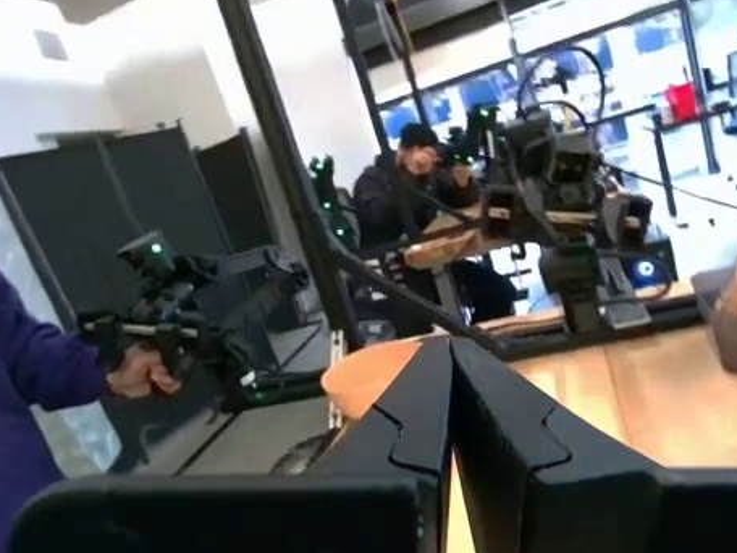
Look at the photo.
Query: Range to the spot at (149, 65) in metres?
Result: 4.06 metres
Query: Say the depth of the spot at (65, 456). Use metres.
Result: 2.39 metres
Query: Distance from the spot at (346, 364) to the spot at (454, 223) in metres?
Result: 1.31 metres
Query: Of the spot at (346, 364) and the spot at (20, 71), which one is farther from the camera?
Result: The spot at (20, 71)
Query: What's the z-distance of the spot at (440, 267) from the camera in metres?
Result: 1.90 metres
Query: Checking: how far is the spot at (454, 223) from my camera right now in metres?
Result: 1.99 metres
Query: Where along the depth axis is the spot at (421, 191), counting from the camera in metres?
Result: 2.14 metres
